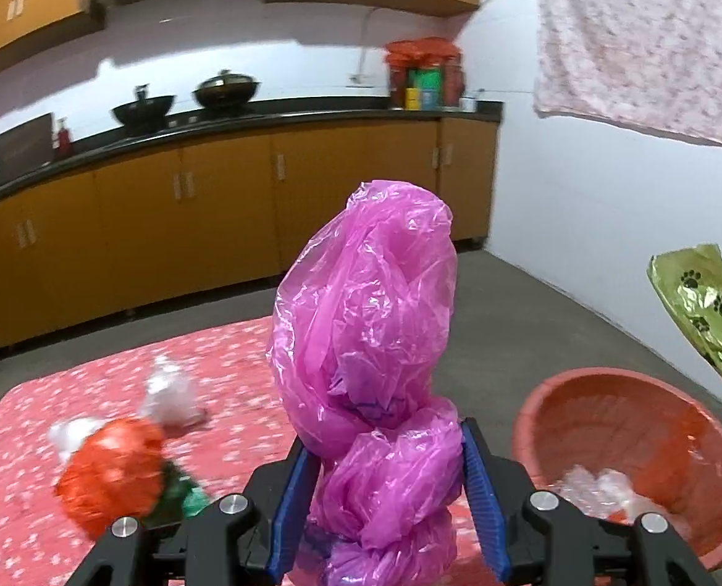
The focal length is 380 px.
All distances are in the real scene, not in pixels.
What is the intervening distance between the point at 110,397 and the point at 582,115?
70.68 inches

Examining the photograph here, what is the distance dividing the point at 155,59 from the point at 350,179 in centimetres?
128.1

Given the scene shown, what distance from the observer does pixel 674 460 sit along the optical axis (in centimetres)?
31.7

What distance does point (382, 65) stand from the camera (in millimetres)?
1999

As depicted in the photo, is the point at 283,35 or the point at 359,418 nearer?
the point at 359,418

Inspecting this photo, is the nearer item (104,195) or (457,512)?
(457,512)

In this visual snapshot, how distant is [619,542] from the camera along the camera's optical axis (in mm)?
52

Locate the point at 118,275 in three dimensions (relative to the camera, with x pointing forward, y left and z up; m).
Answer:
(1.414, 1.055, 0.103)

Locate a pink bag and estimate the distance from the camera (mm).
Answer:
[373, 365], 91 mm

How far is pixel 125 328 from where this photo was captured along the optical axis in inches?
57.69

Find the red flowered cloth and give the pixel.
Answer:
[11, 571]

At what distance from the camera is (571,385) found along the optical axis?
375 mm

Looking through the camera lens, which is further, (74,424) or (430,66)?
(430,66)

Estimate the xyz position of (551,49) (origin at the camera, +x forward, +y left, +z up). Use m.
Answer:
(1.332, -0.832, 1.158)

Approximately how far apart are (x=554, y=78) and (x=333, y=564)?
189.1cm

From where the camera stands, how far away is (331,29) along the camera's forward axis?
1.80 metres

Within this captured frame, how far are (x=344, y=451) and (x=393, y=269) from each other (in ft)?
0.16

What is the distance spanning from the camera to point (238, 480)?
0.27 meters

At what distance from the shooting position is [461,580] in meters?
0.19
